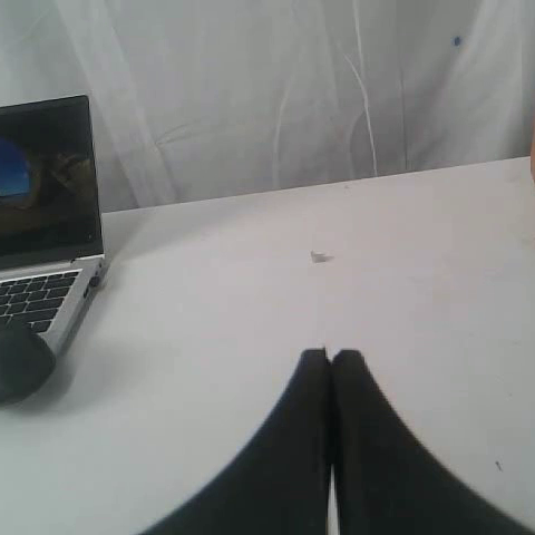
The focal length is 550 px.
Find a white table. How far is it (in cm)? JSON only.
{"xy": [437, 290], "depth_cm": 52.1}
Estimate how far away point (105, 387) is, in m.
0.462
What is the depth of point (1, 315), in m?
0.549
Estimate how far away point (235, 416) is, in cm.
41.6
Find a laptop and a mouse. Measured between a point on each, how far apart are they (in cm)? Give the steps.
Laptop: at (30, 223), depth ~ 63.4 cm
Mouse: at (2, 361), depth ~ 44.0 cm
Gap in the image plane ~ 14.2 cm
Depth gap = 63.4 - 44.0 = 19.4 cm
Straight-line distance = sqrt(gap in the image plane**2 + depth gap**2) = sqrt(14.2**2 + 19.4**2) = 24.0 cm
